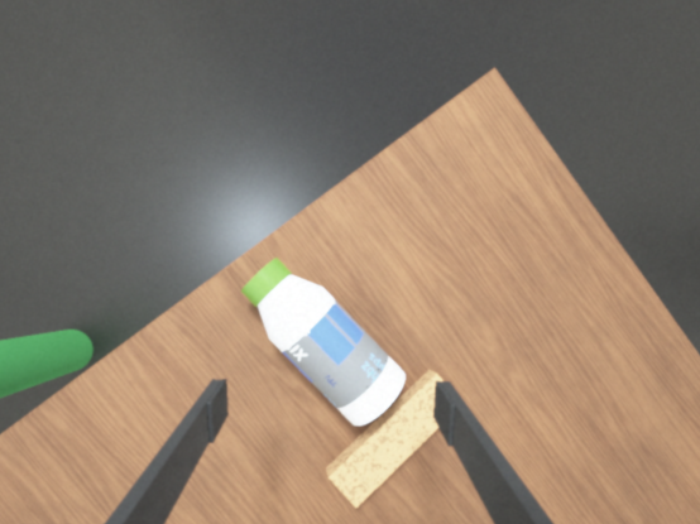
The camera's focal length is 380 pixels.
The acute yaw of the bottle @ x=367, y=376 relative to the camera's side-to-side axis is 46°.
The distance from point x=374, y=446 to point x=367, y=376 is 61 mm.
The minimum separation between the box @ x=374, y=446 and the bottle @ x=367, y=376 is 19 mm.
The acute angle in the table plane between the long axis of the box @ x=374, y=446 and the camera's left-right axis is 42°.
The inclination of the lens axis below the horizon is 78°.
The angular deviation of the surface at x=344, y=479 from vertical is 90°.
